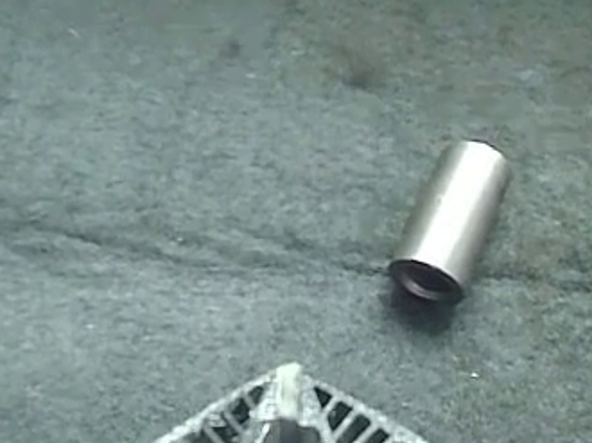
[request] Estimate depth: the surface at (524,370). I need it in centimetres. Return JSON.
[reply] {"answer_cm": 17.4}
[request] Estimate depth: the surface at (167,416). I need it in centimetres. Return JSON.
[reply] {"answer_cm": 16.3}
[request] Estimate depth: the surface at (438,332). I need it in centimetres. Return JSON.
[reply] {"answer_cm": 17.6}
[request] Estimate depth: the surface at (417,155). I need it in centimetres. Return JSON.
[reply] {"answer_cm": 19.9}
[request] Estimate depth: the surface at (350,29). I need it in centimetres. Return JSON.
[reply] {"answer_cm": 21.6}
